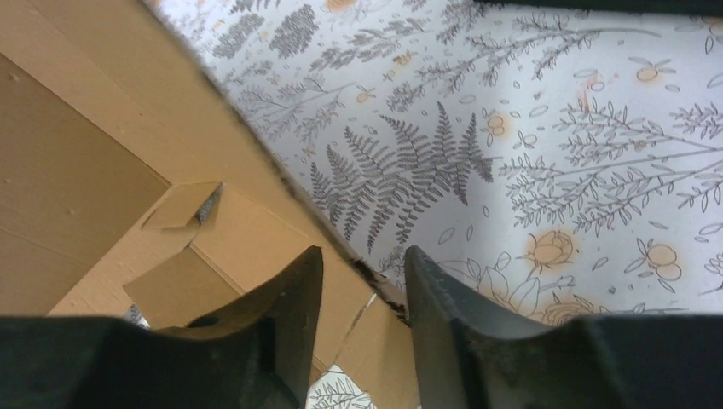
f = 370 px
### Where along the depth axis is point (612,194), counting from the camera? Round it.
roughly 18 cm

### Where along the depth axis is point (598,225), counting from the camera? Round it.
roughly 18 cm

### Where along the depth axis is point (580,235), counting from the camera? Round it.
roughly 18 cm

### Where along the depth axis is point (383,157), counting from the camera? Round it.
roughly 26 cm

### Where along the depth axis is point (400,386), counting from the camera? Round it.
roughly 20 cm

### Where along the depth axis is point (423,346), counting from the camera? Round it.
roughly 10 cm

